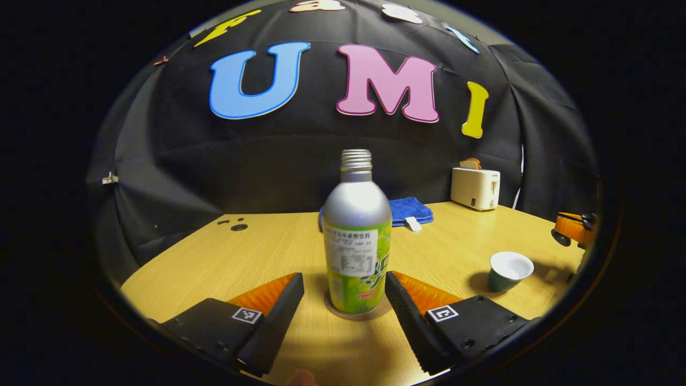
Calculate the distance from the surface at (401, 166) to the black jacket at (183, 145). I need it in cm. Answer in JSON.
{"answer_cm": null}
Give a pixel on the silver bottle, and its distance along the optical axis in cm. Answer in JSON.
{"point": [357, 236], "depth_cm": 12.5}
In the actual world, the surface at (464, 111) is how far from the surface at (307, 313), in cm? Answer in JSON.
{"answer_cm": 82.6}
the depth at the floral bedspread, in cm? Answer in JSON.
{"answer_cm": null}
